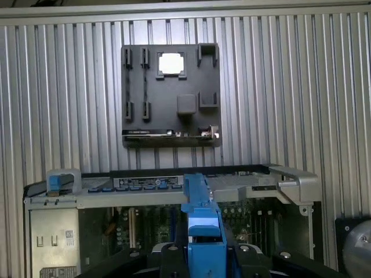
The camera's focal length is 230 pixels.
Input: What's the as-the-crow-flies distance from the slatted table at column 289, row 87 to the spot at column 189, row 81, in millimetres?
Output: 218
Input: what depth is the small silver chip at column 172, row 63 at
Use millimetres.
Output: 460
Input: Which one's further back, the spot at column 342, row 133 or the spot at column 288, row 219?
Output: spot at column 342, row 133
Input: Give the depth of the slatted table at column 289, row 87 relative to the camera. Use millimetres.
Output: 490
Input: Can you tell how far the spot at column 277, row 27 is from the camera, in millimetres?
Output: 496
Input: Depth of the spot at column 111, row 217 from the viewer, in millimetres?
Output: 437
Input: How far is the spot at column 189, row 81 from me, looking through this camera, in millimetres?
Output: 475
